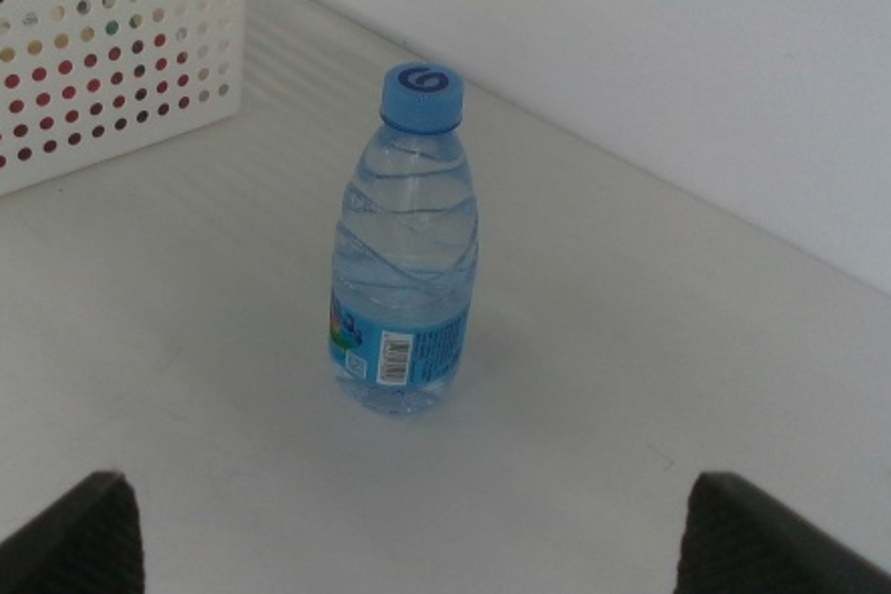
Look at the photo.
Determine the axial distance between the fingertips and the bottle located at x=405, y=248. Reply in plain English.

About 0.253 m.

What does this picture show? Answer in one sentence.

It shows a blue-capped plastic bottle standing on a pale surface between the dark tips of a gripper, with a white perforated basket partly in view.

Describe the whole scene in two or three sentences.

A clear plastic bottle with a blue cap and a blue label stands upright on a pale, plain surface. Part of a white container with rows of round holes shows at the upper left, and a pale wall runs along the upper right. Two dark, blurry gripper fingers reach in from the bottom corners.

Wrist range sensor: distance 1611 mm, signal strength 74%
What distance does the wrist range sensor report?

The wrist range sensor reports a distance of 1611 mm.

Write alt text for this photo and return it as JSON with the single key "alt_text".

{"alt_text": "A clear plastic bottle with a blue cap and blue label stands on a pale surface, with part of a white perforated basket at the upper left."}

